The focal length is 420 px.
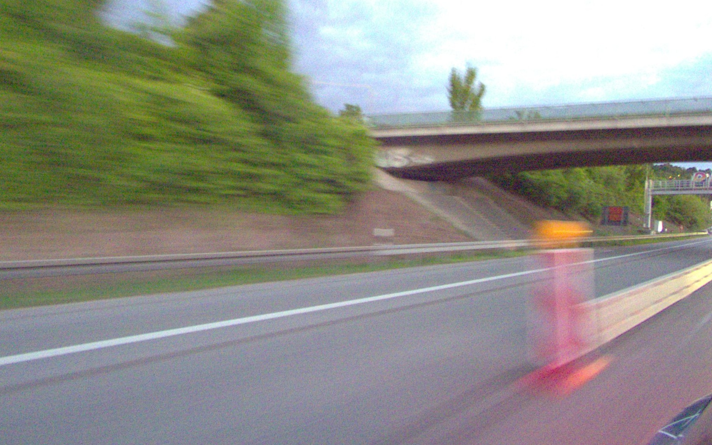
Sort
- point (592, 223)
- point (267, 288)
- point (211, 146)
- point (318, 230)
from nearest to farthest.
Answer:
point (267, 288) → point (211, 146) → point (318, 230) → point (592, 223)

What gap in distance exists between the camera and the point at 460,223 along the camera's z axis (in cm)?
2740

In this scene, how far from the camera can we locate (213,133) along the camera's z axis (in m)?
14.4

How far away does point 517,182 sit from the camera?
4367cm

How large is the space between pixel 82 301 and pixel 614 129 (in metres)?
28.1

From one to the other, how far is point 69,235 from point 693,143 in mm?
32123

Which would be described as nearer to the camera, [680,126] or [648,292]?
[648,292]

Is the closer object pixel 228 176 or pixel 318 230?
pixel 228 176

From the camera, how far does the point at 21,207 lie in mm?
11436

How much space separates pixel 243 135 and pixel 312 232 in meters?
4.83

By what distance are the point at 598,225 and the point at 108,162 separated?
5111 centimetres

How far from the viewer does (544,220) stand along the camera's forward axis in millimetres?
38923

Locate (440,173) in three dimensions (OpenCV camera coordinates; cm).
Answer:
(707, -399, 3600)

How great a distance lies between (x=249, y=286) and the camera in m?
9.91

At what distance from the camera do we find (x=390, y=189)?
1173 inches

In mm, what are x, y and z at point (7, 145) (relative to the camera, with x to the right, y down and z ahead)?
(-9524, -2029, 10992)

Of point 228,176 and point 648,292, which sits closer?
point 648,292

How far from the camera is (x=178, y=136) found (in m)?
14.6

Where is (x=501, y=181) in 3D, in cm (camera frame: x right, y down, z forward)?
(1482, -406, 4367)

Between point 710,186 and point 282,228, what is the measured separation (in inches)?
2561

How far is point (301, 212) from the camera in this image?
1842 cm

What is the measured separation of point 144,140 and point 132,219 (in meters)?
2.97

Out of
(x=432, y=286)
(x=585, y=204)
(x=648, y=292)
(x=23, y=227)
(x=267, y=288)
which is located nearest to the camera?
(x=648, y=292)
